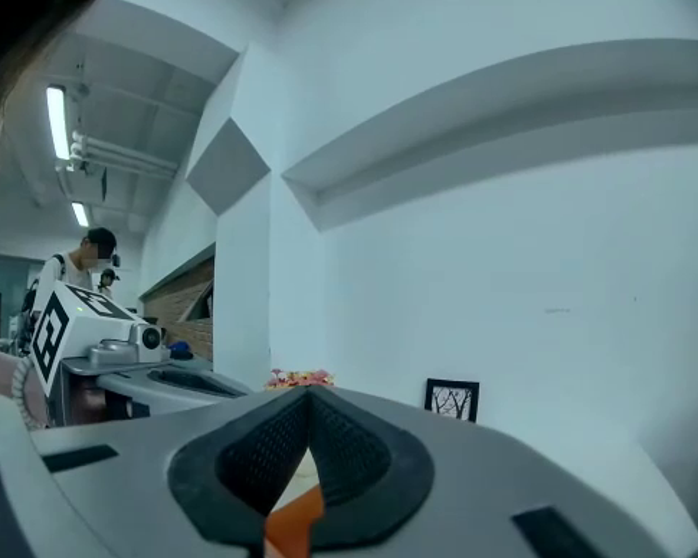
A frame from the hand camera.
Prompt: farther from camera: pixel column 161, row 170 than pixel column 373, row 236?
[a] Yes
[b] No
Response: a

Prompt: Tell me how far into the scene pixel column 171, row 341 sits, measured from the camera.
[a] 173.7 cm
[b] 100.9 cm
Response: a

Prompt: What's the spatial distance between pixel column 373, row 236 and pixel column 238, row 301?
[a] 156.1 cm
[b] 84.1 cm
[c] 45.3 cm
[d] 290.0 cm
Response: c

Prompt: Pixel column 144, row 400 and pixel column 195, row 249: which one is nearer to the camera?
[a] pixel column 195, row 249
[b] pixel column 144, row 400
Response: b

Prompt: Please verify whether the lens is less than 70 cm from pixel column 153, row 157.
[a] No
[b] Yes
Response: a

Prompt: Please report the distance between the lens and pixel column 238, row 301.
[a] 61.7 cm
[b] 41.2 cm
[c] 138.6 cm
[d] 92.5 cm
Response: a

